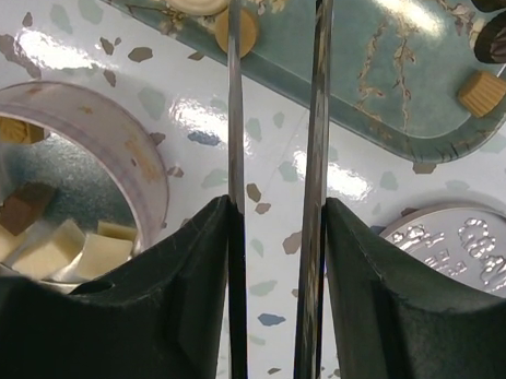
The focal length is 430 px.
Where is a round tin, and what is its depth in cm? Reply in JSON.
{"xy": [131, 166], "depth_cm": 22.0}
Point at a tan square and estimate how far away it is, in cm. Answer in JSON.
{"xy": [480, 91], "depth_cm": 24.5}
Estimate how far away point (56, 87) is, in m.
0.239
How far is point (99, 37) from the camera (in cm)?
24.1
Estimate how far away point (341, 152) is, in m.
0.274
